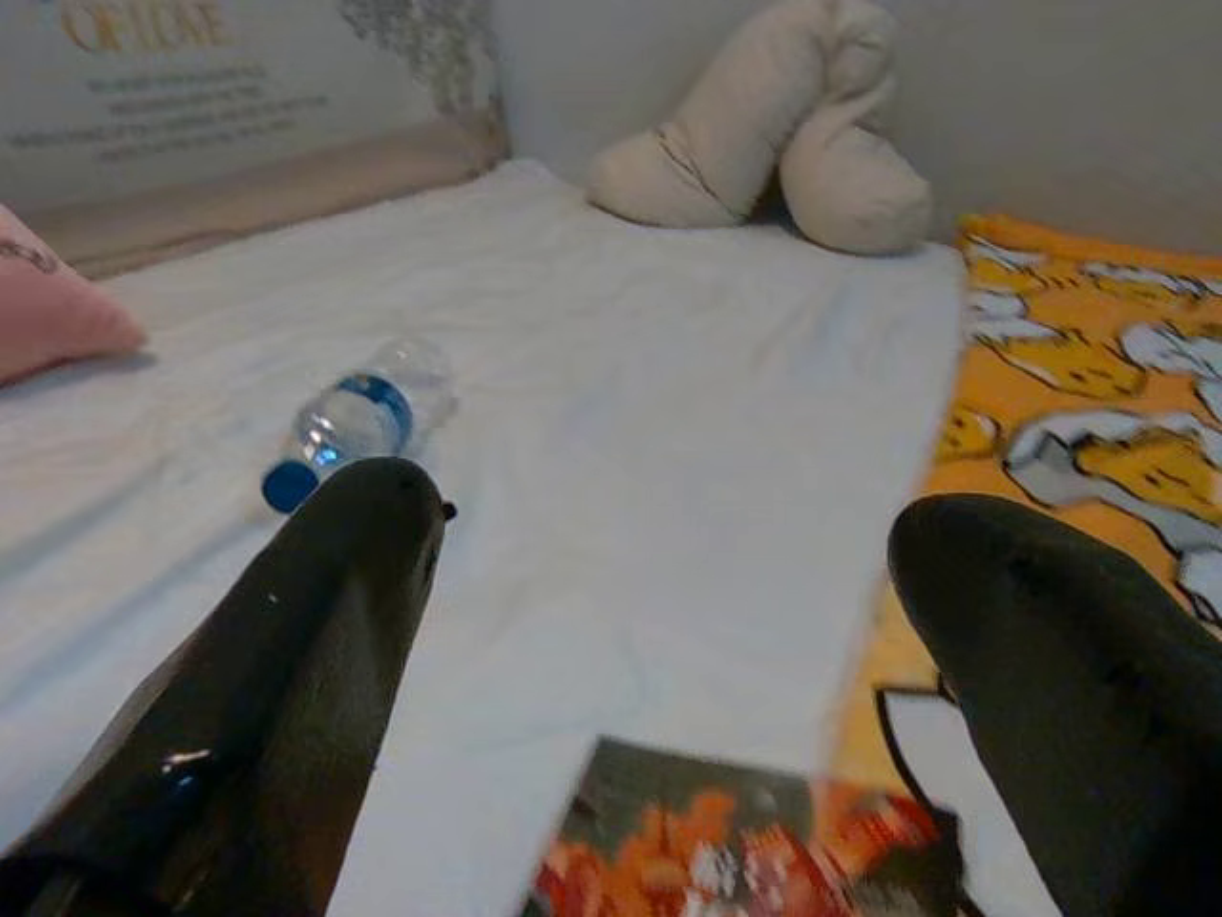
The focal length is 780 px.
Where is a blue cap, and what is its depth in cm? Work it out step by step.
Position in the image: (291, 482)
Endpoints: (268, 503), (306, 466)
Apparent size = √((306 − 268)² + (503 − 466)²) = 53 px
Real size ≈ 2.8 cm
Distance = focal length × real size / apparent size = 780 × 2.8 / 53 = 41.2 cm
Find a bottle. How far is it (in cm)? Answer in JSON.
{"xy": [384, 409], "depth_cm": 48.1}
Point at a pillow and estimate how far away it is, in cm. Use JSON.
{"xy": [58, 316], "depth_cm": 54.1}
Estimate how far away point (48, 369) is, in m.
0.570
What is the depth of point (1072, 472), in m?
0.536
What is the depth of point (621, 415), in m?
0.586
